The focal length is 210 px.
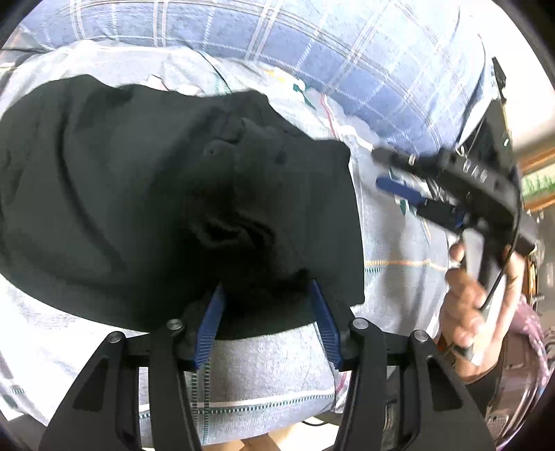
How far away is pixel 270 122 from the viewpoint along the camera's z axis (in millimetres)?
189

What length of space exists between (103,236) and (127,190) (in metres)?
0.035

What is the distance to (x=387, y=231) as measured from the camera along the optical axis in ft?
0.876

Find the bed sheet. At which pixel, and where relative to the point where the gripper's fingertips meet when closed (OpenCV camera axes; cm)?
(399, 243), offset (19.9, -1.1, 14.6)

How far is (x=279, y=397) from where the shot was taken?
0.156m

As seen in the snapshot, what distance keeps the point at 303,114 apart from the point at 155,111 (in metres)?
0.183

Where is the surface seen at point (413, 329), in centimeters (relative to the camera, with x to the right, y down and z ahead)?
(24.8, 17.3, 26.7)

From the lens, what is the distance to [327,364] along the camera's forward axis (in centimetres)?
18.2

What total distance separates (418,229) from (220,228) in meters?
0.356

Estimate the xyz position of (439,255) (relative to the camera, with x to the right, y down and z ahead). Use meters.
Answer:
(0.394, 0.064, 0.369)

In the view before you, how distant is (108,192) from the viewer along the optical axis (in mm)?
113

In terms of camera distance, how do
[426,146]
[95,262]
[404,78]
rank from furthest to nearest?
[426,146] → [404,78] → [95,262]

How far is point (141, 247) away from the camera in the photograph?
0.394 ft

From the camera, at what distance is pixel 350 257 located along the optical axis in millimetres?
200

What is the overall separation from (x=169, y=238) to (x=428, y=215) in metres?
0.250

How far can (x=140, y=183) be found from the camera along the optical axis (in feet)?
0.413

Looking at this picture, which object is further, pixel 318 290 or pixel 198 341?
pixel 318 290

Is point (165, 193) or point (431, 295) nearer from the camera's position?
point (165, 193)
